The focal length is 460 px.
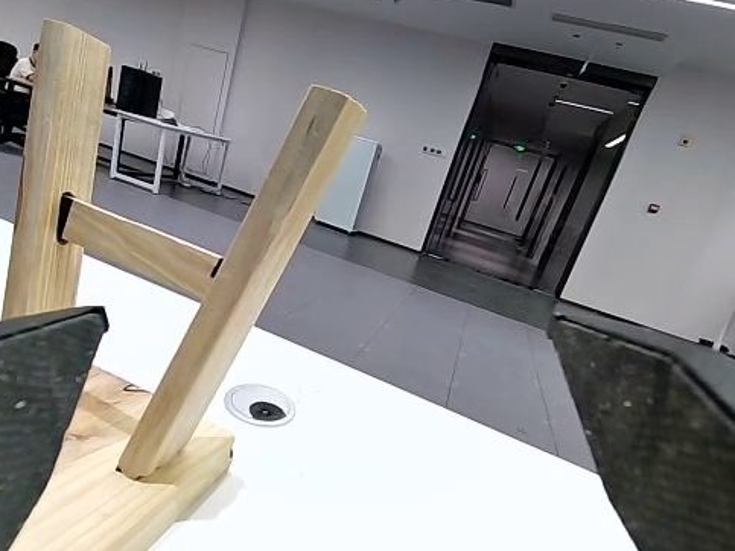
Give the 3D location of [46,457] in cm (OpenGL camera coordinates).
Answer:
(-5.1, -2.9, -6.9)

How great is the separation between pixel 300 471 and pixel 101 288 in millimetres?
323

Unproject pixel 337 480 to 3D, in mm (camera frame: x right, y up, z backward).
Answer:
(-21, -140, -312)

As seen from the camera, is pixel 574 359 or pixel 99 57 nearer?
pixel 574 359

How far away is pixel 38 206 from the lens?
0.25 meters

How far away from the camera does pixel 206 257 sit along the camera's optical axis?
0.23m

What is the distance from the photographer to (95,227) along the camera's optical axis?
251 millimetres

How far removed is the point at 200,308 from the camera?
219 mm

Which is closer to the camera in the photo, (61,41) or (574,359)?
(574,359)

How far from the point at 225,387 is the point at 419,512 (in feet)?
0.59

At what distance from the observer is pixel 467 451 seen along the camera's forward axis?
40.6cm

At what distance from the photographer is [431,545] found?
11.21 inches

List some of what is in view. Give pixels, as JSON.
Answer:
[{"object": "round cable port", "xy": [259, 404]}]

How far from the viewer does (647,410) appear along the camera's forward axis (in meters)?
0.07

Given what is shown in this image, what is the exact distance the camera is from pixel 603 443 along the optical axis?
3.10 inches

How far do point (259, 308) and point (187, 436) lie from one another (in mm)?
85

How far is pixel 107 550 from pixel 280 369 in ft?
0.83

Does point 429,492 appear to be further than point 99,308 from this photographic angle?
Yes
